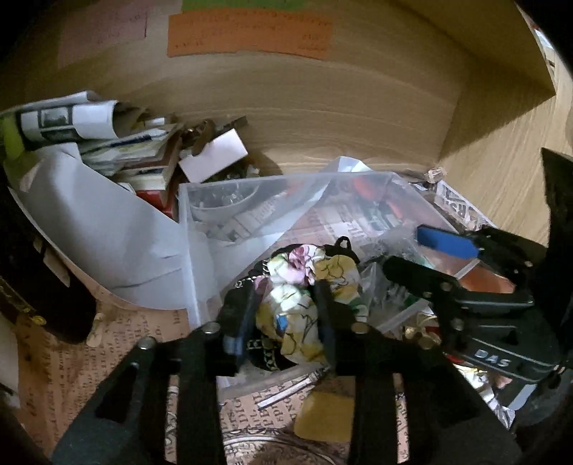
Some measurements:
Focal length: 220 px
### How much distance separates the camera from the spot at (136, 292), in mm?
The depth is 162 mm.

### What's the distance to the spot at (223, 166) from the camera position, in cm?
Around 22.5 cm.

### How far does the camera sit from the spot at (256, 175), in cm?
Its depth is about 26.5 cm.

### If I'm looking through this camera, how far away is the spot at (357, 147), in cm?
Roughly 34.1 cm from the viewpoint.

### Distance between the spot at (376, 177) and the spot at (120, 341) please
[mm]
My estimate is 328 mm.

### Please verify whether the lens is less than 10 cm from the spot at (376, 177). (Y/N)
N.

